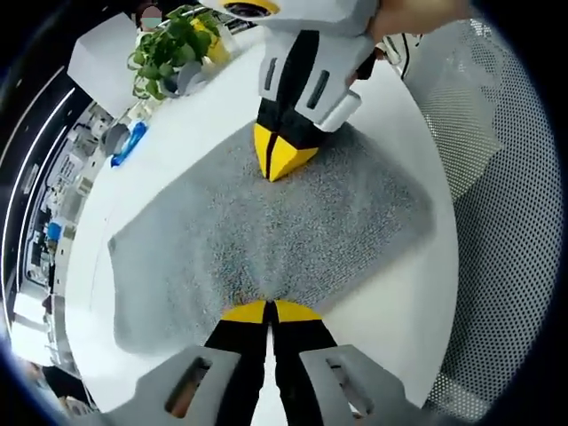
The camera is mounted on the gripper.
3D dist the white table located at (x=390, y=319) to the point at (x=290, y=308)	7 centimeters
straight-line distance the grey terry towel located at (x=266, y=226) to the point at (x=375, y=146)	12 centimeters
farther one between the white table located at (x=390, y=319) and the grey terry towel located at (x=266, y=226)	the grey terry towel
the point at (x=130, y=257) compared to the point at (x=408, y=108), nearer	the point at (x=408, y=108)
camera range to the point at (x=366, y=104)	17 centimeters
